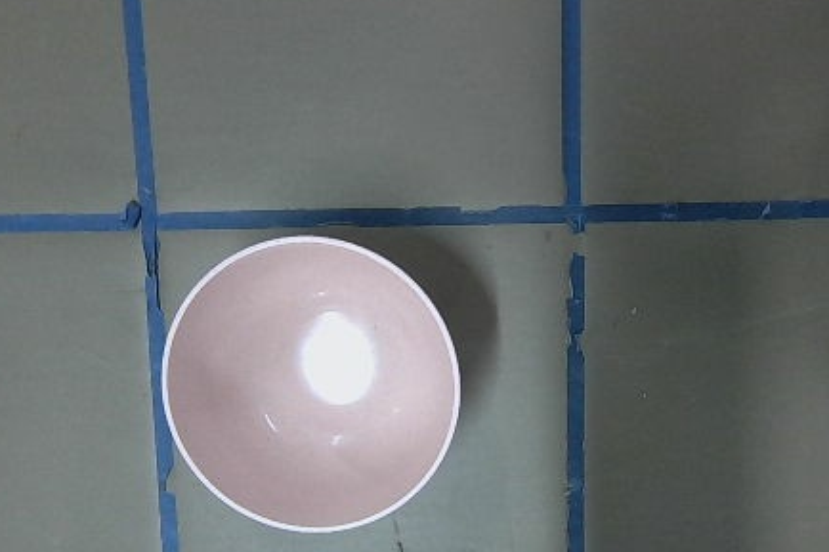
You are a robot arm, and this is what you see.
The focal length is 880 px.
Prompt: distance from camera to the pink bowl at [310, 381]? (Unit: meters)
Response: 0.498 meters.

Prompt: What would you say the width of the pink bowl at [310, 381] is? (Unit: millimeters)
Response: 148 millimeters.

